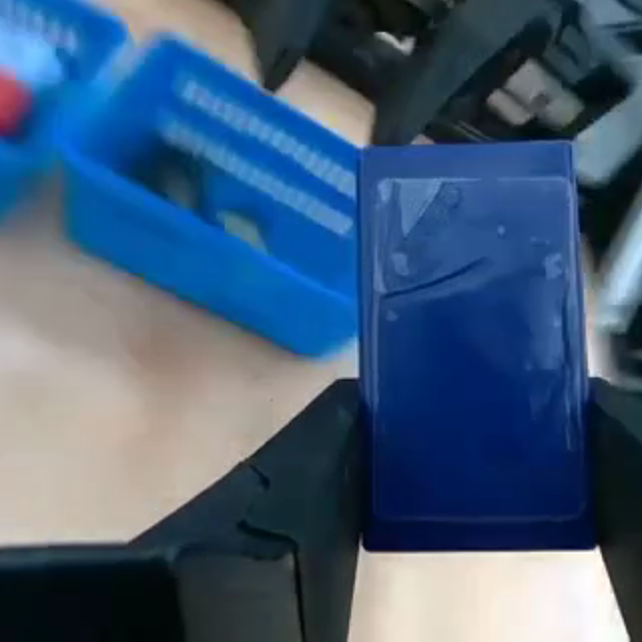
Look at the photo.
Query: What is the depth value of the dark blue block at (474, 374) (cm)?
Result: 9.0 centimeters.
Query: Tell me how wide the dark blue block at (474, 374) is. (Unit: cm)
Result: 3.1 centimeters.
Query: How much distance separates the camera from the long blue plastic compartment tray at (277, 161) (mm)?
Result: 343 millimeters.
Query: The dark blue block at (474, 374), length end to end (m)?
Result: 0.057 meters.
